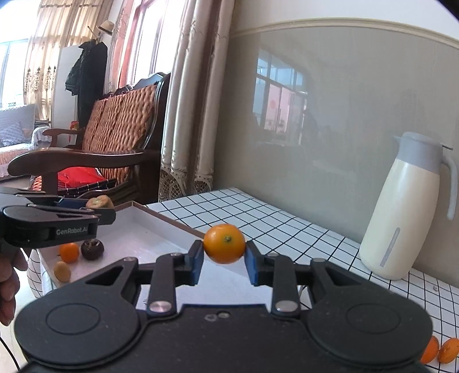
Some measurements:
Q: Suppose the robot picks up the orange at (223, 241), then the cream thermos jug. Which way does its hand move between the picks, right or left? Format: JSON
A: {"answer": "right"}
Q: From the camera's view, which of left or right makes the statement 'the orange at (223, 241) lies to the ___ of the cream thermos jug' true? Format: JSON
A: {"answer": "left"}
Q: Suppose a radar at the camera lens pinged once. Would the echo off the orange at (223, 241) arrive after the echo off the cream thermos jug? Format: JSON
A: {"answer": "no"}
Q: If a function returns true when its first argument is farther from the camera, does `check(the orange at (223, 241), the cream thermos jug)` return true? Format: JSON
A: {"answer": "no"}
